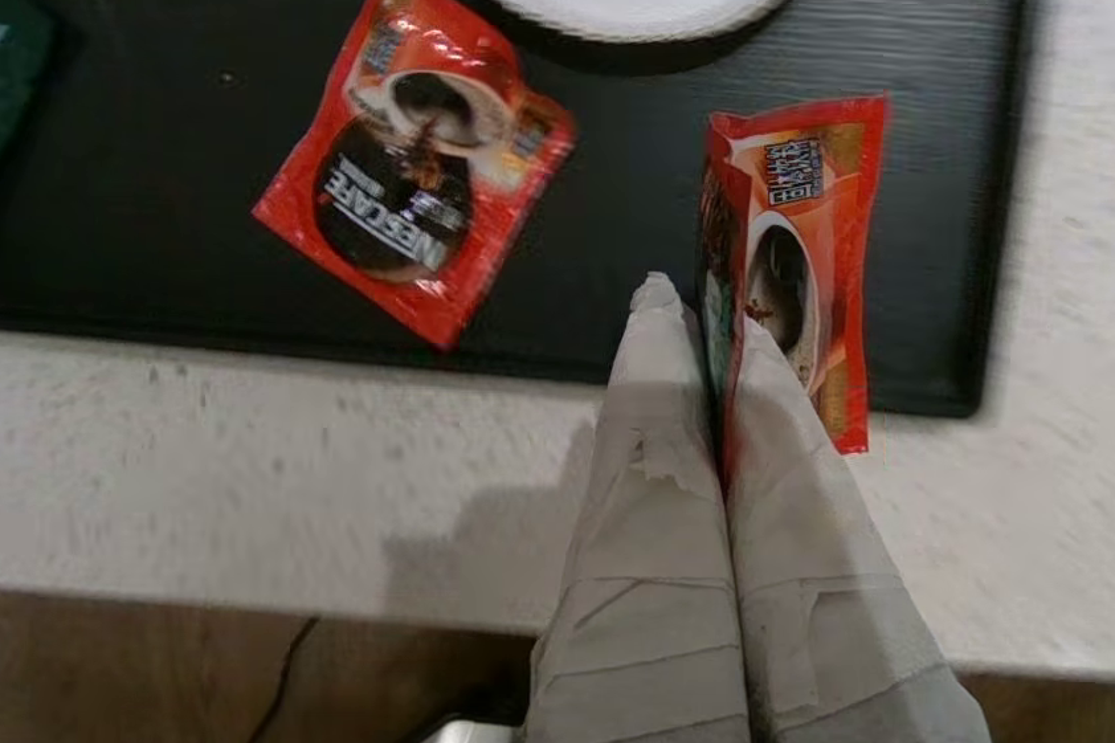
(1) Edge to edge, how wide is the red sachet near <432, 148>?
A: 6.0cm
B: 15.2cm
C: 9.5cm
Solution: A
